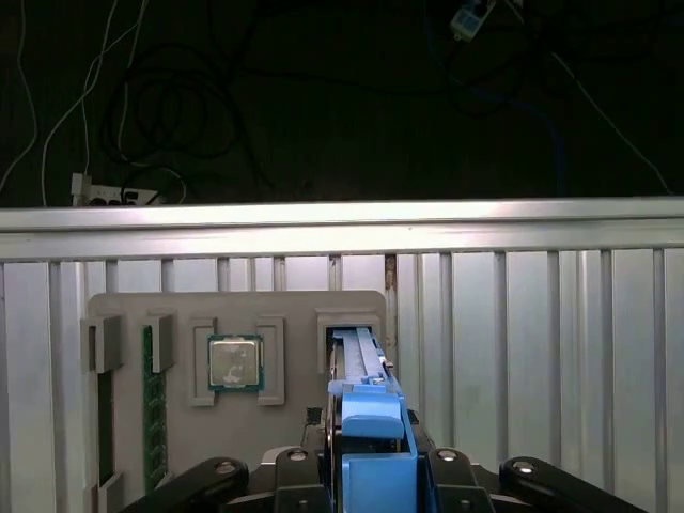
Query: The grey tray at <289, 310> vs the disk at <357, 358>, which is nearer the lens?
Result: The disk.
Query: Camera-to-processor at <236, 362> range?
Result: 280 mm.
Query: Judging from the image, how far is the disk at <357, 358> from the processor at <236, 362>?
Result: 124 mm.
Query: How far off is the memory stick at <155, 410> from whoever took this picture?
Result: 278 mm.
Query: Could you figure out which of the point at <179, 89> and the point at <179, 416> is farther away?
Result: The point at <179, 89>.
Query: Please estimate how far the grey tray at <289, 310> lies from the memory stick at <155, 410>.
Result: 110 mm.
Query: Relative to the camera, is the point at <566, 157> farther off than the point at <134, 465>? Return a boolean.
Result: True
